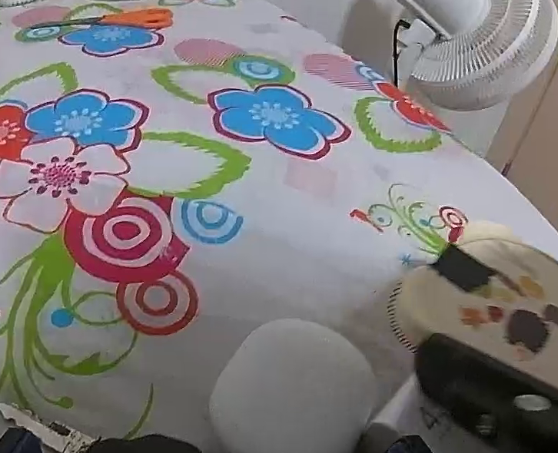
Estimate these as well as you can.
What's the distance from my viewpoint to the flowered tablecloth at (283, 199)? Roughly is fine. Roughly 22 centimetres.
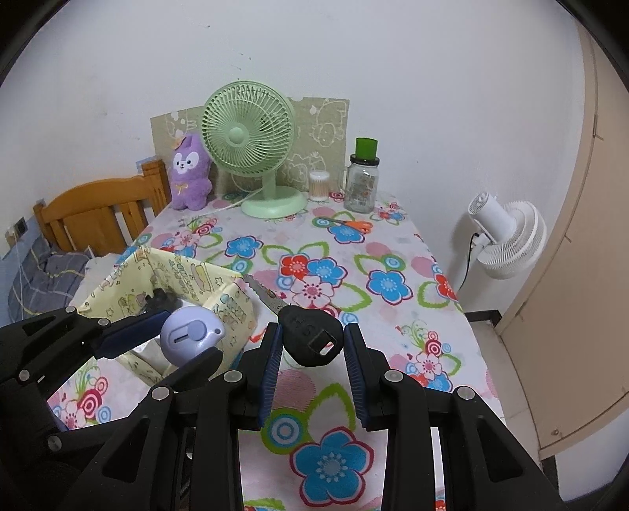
What's the distance from my viewpoint to the cotton swab tub at (318, 186)? Roughly is fine. Roughly 62 centimetres.
